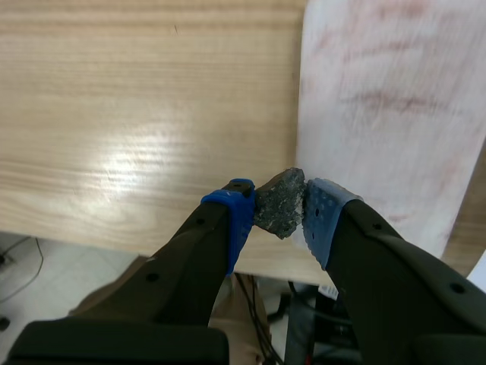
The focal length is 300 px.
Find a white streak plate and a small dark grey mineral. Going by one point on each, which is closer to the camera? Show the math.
White streak plate: pixel (387, 129), depth: about 10.7 cm
Small dark grey mineral: pixel (279, 204), depth: about 14.1 cm
Compare the depths: 10.7 < 14.1
Answer: white streak plate
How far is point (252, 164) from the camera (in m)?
0.138
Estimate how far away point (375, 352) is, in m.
0.095
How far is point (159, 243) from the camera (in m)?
0.174
